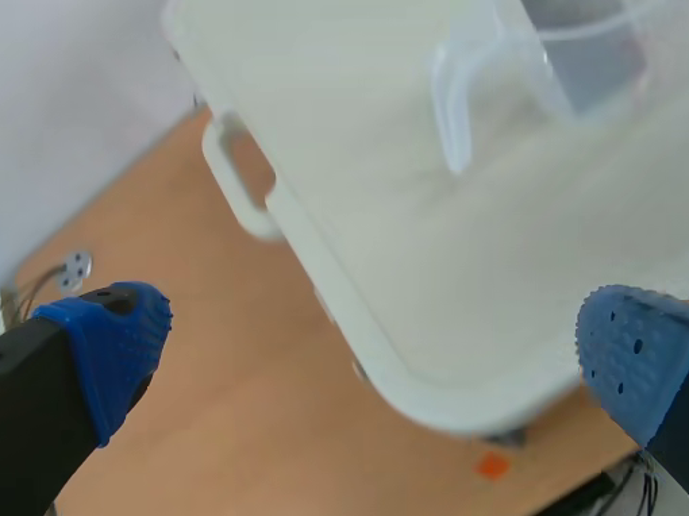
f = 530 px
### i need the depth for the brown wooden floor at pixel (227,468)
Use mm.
About 556 millimetres.

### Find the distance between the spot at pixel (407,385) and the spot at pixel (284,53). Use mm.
Best guess: 298 millimetres.

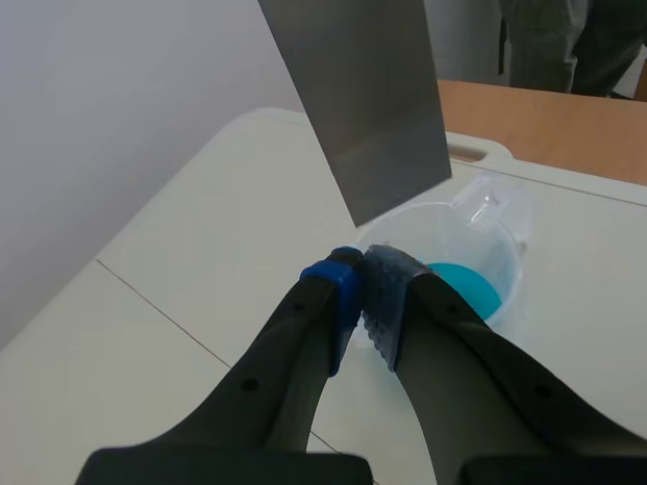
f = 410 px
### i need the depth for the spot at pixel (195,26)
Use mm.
About 603 millimetres.

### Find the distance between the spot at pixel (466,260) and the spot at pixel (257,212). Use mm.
Best guess: 224 millimetres.

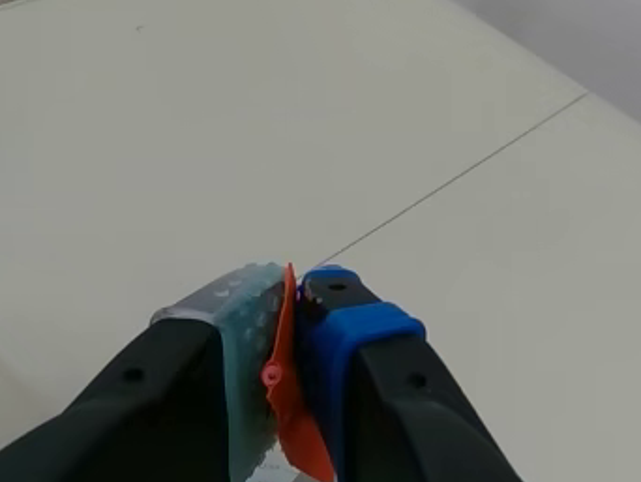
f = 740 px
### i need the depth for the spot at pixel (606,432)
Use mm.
About 299 millimetres.

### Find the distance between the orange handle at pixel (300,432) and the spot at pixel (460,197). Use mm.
Best guess: 280 millimetres.

